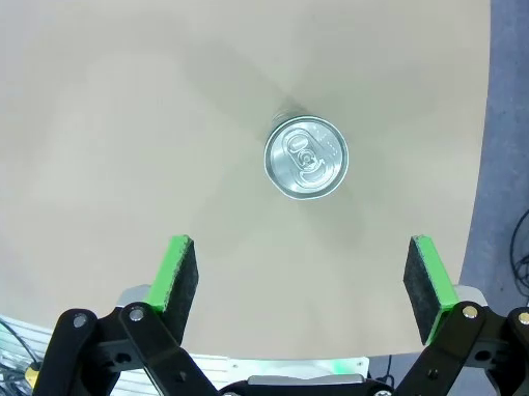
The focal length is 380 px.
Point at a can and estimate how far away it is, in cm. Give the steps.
Location: (306, 154)
Edges: (306, 115), (306, 198)
Apparent size = 198 - 115 = 83 px
Actual size ≈ 5.2 cm
Depth = focal length · actual size / apparent size = 380 · 5.2 / 83 = 23.8 cm
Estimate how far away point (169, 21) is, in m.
0.34
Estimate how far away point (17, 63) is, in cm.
32.9
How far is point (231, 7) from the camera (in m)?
0.34
